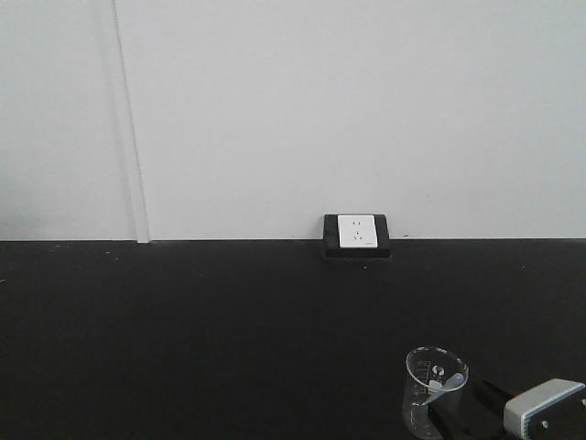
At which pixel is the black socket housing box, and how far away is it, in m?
(345, 236), 1.026 m
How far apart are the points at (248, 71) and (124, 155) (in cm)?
33.7
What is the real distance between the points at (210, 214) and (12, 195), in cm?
46.4
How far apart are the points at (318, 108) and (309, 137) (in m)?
0.07
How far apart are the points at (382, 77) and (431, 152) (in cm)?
20.6
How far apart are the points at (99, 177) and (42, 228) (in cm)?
20.3
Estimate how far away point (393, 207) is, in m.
1.07
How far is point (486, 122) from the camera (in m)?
1.00
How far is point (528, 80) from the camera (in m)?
0.96
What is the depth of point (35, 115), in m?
0.97
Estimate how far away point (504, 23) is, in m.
0.91
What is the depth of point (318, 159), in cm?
102.5
